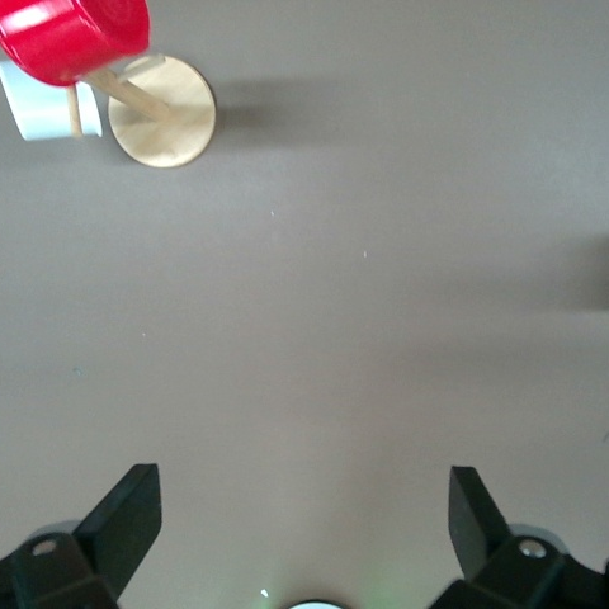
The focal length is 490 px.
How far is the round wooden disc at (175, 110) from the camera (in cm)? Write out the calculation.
True span ≈ 12.4 cm
Edge pixels: (120, 144), (209, 90)
Span in the image = √((209 − 120)² + (144 − 90)²) = 104 px
Depth = focal length × true span / span in the image = 490 × 12.4 / 104 = 58.4 cm
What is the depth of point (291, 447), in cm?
65.4
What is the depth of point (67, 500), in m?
0.679
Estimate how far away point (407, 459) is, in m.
0.652
